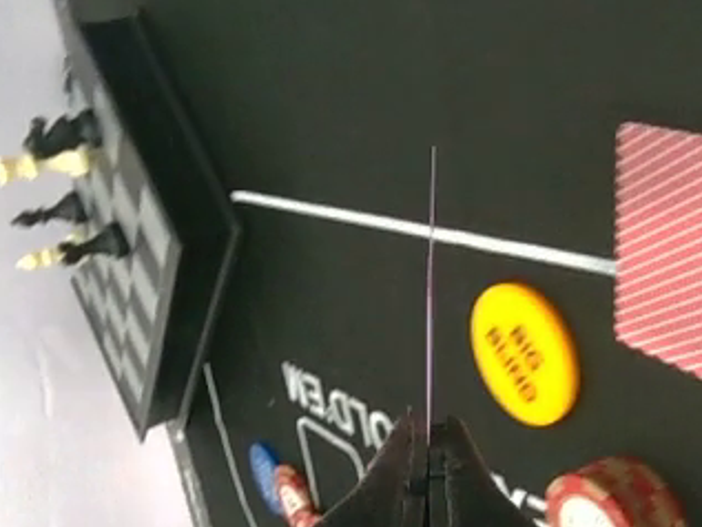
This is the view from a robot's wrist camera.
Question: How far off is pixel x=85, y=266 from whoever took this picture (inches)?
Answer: About 27.4 inches

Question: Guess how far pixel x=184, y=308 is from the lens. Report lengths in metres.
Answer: About 0.533 metres

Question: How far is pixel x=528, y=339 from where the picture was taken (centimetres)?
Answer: About 27.5 centimetres

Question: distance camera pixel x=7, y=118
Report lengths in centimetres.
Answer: About 75.0 centimetres

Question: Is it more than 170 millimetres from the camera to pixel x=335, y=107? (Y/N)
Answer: Y

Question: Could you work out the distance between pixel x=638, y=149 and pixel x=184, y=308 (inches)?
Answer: About 14.3 inches

